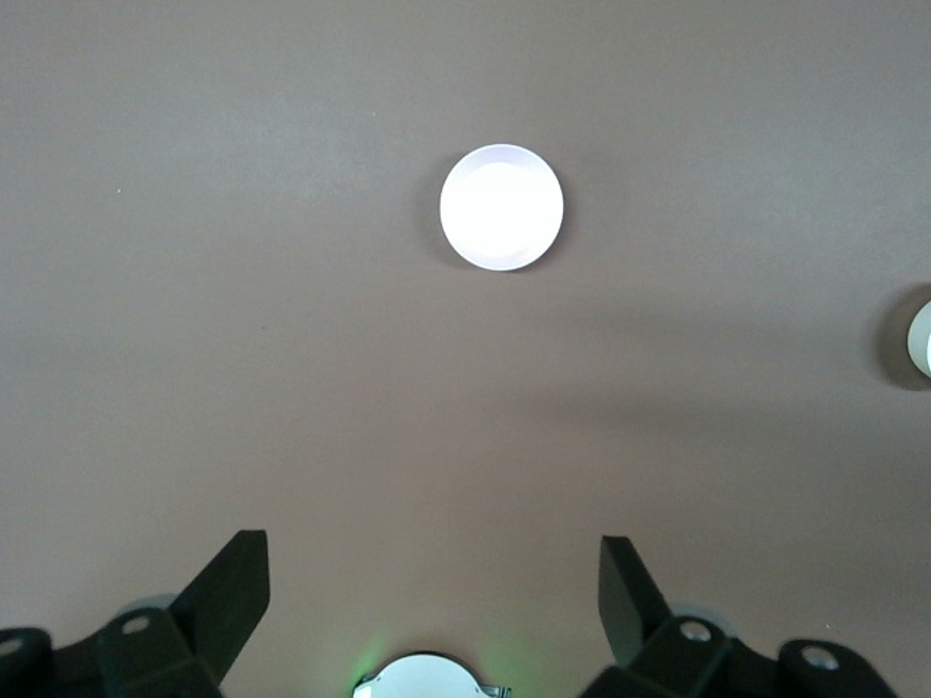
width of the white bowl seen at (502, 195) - 12.4 cm
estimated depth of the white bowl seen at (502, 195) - 58.0 cm
